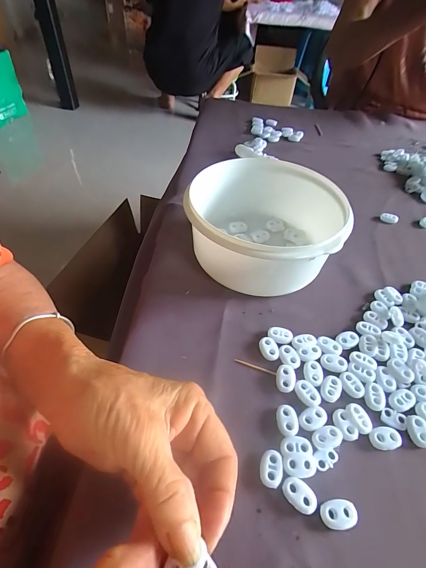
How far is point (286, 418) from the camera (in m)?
0.229
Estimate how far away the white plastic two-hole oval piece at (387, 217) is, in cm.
42.1
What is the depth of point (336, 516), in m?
0.192
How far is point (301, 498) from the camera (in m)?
0.198
